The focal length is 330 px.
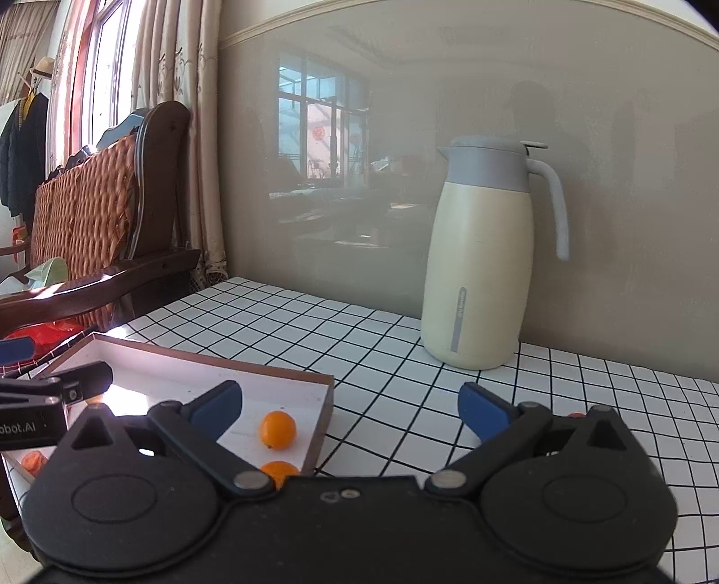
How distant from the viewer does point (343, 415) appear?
31.6cm

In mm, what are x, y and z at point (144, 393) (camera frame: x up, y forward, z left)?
(-99, 315, 231)

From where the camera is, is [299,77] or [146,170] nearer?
[299,77]

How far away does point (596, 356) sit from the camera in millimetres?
412

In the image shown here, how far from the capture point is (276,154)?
583 mm

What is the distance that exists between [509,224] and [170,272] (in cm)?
59.9

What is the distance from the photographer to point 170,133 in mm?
562

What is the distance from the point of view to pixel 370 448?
0.28 m

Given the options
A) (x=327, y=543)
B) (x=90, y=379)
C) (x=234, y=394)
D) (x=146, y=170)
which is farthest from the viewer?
(x=146, y=170)

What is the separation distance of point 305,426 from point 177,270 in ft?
1.59

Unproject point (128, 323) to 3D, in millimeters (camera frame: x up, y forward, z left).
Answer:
(-31, 468, 370)

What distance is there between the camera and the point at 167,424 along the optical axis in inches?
2.81

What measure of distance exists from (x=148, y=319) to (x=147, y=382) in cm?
20.0

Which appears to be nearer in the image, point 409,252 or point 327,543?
point 327,543

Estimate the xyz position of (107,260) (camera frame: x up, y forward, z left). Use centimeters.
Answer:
(9.8, 58.5, 53.2)

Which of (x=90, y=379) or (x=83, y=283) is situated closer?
(x=90, y=379)

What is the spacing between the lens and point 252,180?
0.63 m

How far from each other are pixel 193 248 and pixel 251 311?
11.15 inches

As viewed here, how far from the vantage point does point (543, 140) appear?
1.199 ft

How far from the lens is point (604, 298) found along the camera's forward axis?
38.6 centimetres

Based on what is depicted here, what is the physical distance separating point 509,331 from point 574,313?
5.96 inches

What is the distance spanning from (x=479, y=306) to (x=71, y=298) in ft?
2.00

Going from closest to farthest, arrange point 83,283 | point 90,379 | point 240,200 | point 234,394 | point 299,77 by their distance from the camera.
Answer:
point 234,394 < point 90,379 < point 83,283 < point 299,77 < point 240,200
